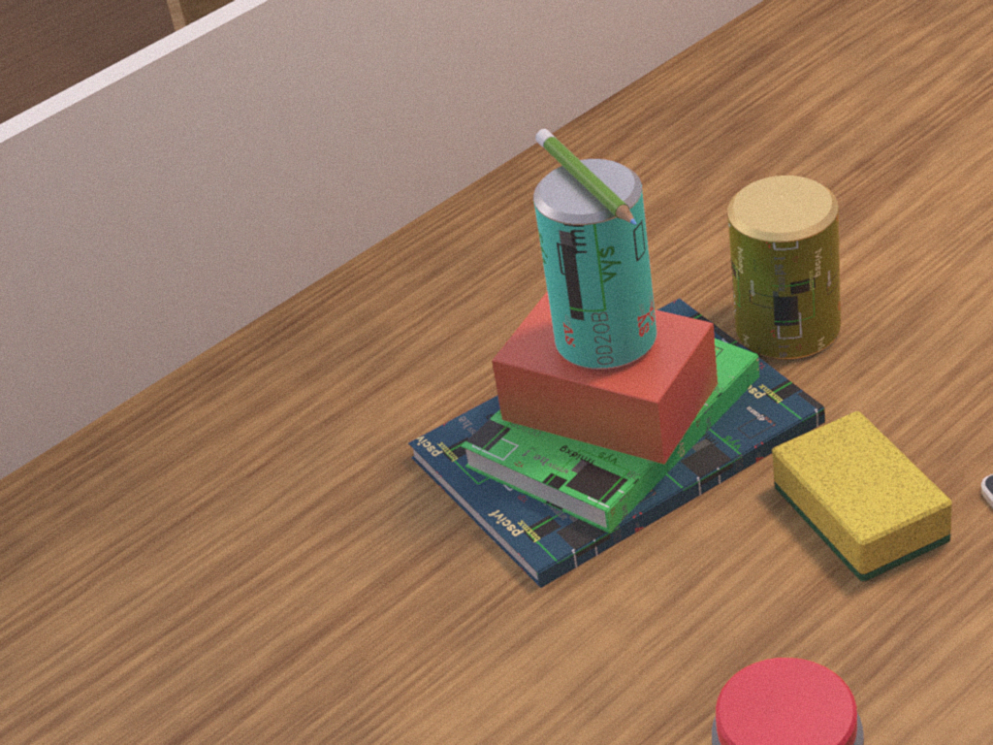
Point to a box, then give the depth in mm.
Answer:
(609, 399), 1174 mm

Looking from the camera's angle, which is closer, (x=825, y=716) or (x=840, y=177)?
(x=825, y=716)

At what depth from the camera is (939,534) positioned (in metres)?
1.139

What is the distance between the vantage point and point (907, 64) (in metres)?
1.568

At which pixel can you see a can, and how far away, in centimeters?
(785, 267), 124.4 centimeters

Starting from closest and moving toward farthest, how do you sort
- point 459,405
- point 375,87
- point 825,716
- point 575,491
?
point 825,716 < point 575,491 < point 459,405 < point 375,87

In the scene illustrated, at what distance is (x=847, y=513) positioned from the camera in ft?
3.711

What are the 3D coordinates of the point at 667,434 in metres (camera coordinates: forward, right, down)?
(1.180, 0.108, 0.039)

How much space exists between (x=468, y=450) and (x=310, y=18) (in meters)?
0.343

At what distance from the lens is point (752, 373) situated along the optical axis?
1.259 m

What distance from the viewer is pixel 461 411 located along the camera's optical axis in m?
1.306

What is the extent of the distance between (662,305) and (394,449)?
0.764ft

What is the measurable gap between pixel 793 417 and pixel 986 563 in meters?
0.167

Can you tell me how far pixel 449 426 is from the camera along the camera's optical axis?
127.4 centimetres

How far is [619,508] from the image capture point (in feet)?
3.852

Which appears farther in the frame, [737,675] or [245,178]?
[245,178]

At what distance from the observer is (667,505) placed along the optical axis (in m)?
1.196

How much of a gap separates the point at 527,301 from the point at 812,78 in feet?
1.183

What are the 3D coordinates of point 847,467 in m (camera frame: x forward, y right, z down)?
(1.162, 0.219, 0.059)
